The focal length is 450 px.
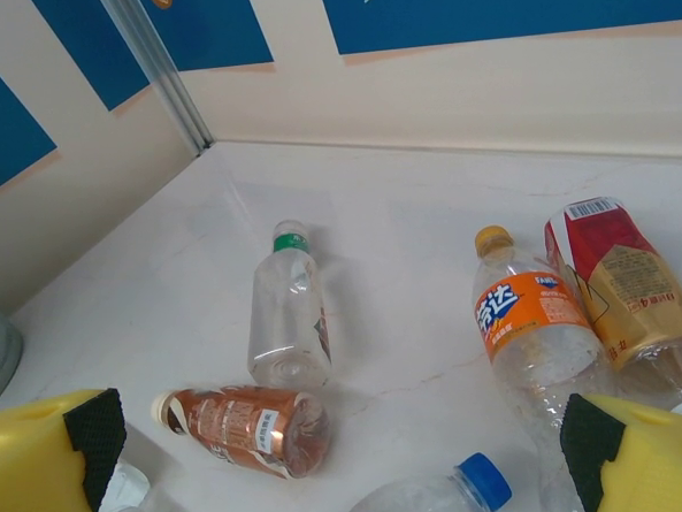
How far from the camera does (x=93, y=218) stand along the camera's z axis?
2.559 feet

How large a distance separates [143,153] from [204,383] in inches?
22.07

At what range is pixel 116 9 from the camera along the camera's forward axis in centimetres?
74.1

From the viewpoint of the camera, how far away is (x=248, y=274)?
0.531 meters

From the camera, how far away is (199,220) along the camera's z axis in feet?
2.169

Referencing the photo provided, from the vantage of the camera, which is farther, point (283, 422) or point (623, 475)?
point (283, 422)

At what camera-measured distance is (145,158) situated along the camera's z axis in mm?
837

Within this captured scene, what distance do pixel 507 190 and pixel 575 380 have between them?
0.280m

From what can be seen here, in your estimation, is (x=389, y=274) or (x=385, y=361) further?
(x=389, y=274)

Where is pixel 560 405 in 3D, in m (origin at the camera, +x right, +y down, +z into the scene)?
(0.125, 0.085, 0.257)

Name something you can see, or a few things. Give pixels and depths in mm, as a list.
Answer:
- brown bottle (246, 428): 310 mm
- green-capped bottle (285, 315): 372 mm
- blue-capped bottle (430, 499): 290 mm
- orange-labelled bottle (534, 321): 289 mm
- red-labelled bottle (614, 275): 302 mm

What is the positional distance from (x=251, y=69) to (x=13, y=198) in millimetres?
416

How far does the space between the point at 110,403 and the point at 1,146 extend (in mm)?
749

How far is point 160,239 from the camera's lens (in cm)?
65.7

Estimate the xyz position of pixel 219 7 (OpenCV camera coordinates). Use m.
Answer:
(-0.181, -0.369, 0.661)

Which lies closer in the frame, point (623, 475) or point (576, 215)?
point (623, 475)

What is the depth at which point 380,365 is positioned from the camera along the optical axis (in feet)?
1.264

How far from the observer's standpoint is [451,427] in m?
0.328
